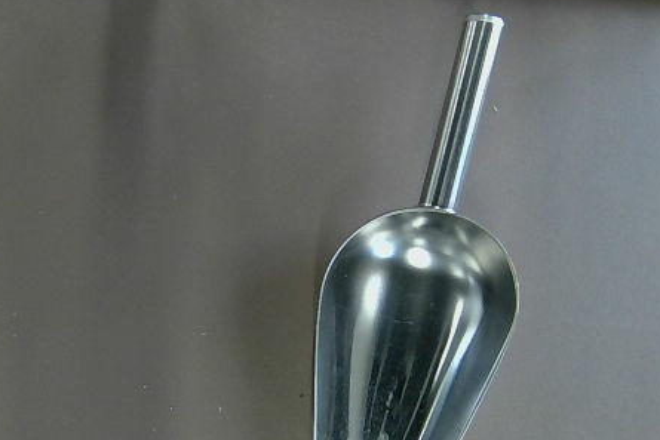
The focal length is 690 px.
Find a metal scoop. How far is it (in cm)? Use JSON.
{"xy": [417, 354], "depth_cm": 35.3}
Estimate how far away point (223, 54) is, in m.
0.380
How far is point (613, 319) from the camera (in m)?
0.375
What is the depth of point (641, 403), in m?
0.375
